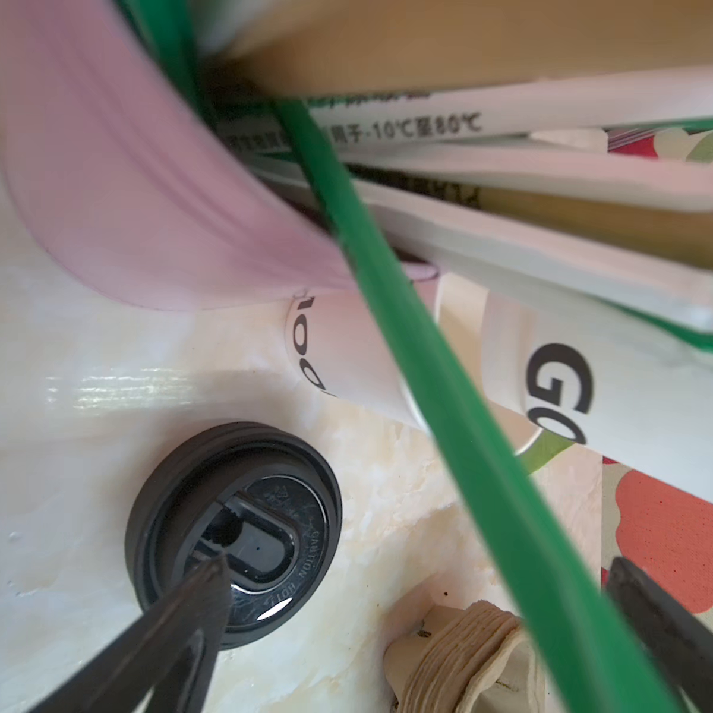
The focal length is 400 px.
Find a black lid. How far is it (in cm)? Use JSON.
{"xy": [240, 496], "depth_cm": 16.4}
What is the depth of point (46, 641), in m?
0.156
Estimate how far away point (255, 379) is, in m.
0.212
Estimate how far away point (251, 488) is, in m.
0.169
